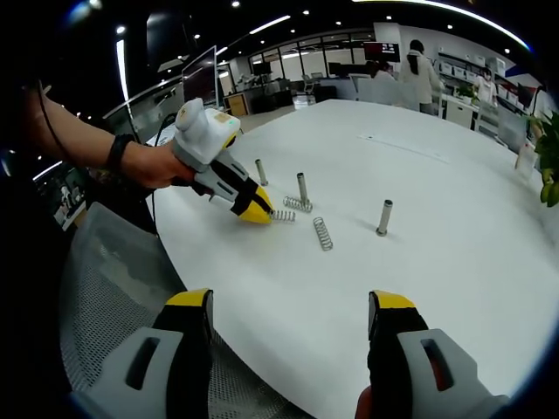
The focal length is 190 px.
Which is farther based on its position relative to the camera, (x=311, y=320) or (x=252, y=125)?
(x=252, y=125)

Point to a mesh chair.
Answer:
(114,289)

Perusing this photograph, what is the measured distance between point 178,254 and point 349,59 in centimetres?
637.7

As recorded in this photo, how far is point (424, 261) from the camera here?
191mm

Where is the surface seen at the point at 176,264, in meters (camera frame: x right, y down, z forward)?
(-0.189, 0.087, 0.270)

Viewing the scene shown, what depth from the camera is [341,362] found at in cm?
13.5

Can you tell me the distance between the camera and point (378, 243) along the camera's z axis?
0.231 m

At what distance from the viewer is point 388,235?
0.236 m

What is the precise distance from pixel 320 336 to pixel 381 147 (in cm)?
46.6

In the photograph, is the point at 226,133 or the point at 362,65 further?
the point at 362,65

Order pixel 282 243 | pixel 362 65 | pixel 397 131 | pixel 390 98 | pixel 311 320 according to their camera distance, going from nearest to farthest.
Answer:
pixel 311 320, pixel 282 243, pixel 397 131, pixel 390 98, pixel 362 65

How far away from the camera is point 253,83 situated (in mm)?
4410

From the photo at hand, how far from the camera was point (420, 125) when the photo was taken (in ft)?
1.803

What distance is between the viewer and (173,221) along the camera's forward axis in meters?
0.362

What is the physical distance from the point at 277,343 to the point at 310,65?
255.76 inches

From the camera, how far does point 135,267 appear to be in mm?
226

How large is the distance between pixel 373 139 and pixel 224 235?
0.476 m

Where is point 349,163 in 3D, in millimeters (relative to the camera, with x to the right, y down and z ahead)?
(143, -113, 391)
